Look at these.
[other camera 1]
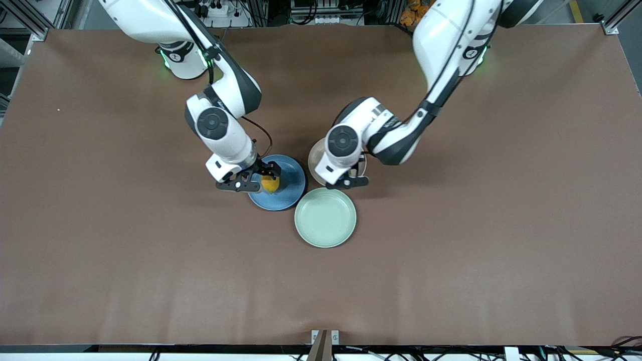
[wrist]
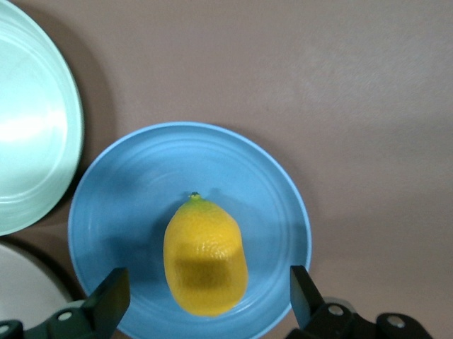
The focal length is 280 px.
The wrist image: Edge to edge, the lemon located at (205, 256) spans 55 mm.
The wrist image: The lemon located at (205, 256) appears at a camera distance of 176 mm.
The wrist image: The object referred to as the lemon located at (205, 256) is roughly 86 mm long.
